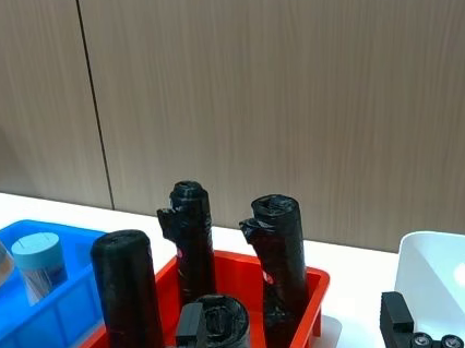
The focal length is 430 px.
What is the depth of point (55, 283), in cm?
49.1
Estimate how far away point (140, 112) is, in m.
0.67
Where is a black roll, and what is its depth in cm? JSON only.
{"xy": [121, 254], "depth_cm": 32.6}
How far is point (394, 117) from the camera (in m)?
0.56
